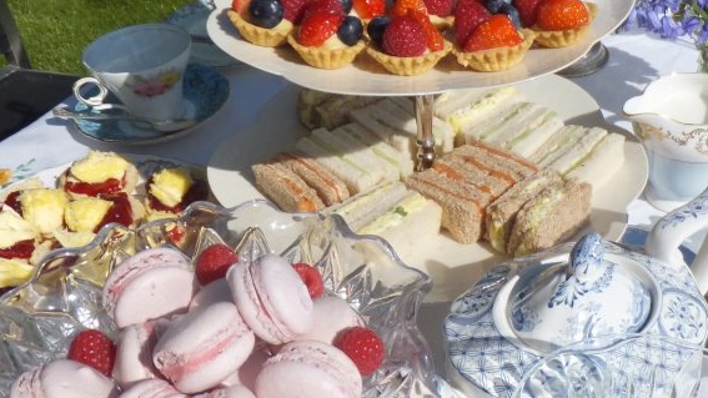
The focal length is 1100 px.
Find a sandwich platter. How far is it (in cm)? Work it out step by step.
Position in the image: (437, 248)
Endpoints: (207, 171), (644, 182)
Apparent size = √((644 - 207)² + (182 - 171)²) = 437 px
Actual size ≈ 30.5 cm
Distance from the camera = focal length · actual size / apparent size = 1100 · 30.5 / 437 = 76.8 cm
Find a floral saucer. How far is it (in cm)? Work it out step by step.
Position in the image: (141, 130)
Endpoints: (84, 136), (229, 89)
Apparent size = √((229 - 84)² + (136 - 89)²) = 152 px
Actual size ≈ 11.9 cm
Distance from the camera = focal length · actual size / apparent size = 1100 · 11.9 / 152 = 86.1 cm
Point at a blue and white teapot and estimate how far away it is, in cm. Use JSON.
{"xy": [575, 315], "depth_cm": 53.0}
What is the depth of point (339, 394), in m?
0.514
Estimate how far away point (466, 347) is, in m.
0.546
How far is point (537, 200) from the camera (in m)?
0.718
